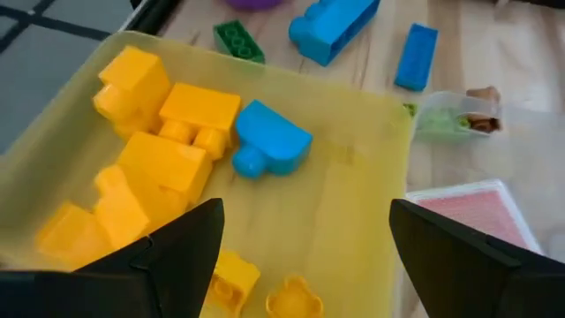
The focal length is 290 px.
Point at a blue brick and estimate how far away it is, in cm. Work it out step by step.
Position in the image: (415, 65)
Endpoints: (402, 53), (431, 62)
Span in pixels = √((431 - 402)² + (62 - 53)²) = 30 px
True span ≈ 3.3 cm
Distance = focal length × true span / span in pixels = 290 × 3.3 / 30 = 31.9 cm
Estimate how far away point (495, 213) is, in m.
0.228
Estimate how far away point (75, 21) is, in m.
1.556
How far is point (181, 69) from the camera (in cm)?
25.2
